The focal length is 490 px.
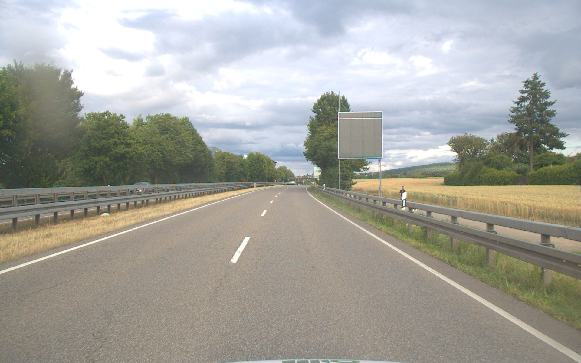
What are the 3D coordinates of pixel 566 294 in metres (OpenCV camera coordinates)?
(3.78, 1.55, 6.82)

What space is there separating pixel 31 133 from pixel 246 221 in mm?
23854

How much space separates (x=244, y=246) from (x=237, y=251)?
874mm

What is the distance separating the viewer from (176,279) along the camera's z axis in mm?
7411

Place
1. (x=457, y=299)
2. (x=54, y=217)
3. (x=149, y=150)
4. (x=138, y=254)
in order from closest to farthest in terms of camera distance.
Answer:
(x=457, y=299) < (x=138, y=254) < (x=54, y=217) < (x=149, y=150)

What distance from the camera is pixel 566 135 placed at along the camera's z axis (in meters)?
69.2

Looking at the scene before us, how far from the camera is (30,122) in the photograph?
36765 millimetres

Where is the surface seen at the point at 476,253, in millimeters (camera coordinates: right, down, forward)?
(3813, 1511, 10293)

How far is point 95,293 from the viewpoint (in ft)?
21.1

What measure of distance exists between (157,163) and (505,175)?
5335cm

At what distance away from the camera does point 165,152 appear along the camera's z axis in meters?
70.5

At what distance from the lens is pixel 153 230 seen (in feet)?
47.3

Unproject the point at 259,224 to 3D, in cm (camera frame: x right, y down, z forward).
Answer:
(-123, 151, 1661)

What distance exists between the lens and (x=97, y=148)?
58.0m

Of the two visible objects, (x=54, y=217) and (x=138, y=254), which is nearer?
(x=138, y=254)

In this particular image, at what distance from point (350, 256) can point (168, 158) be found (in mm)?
66635

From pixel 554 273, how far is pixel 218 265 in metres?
5.42

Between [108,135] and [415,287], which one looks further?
[108,135]

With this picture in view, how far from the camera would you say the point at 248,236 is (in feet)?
42.9

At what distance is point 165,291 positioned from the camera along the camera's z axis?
6.68 metres

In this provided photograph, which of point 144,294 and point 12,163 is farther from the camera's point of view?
point 12,163

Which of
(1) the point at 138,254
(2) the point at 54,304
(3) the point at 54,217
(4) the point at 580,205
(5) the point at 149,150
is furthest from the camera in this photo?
(5) the point at 149,150

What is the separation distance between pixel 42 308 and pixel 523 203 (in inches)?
1128
